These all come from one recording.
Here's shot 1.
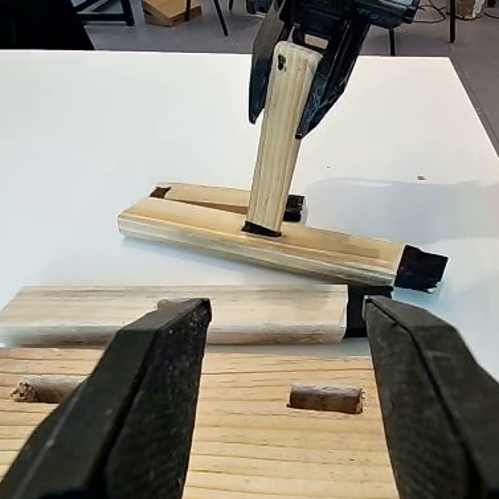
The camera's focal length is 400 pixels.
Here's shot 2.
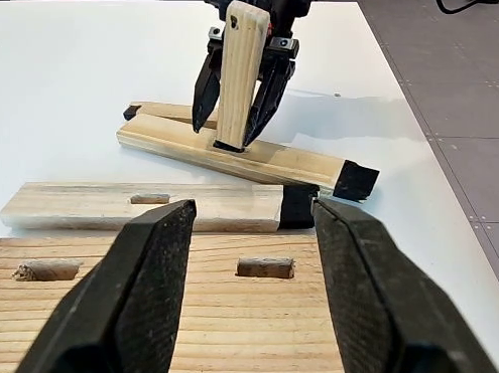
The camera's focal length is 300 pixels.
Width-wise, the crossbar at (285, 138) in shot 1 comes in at 0.025 m.
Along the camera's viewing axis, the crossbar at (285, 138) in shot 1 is 0.241 m out.
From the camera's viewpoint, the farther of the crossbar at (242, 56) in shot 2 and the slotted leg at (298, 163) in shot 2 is the slotted leg.
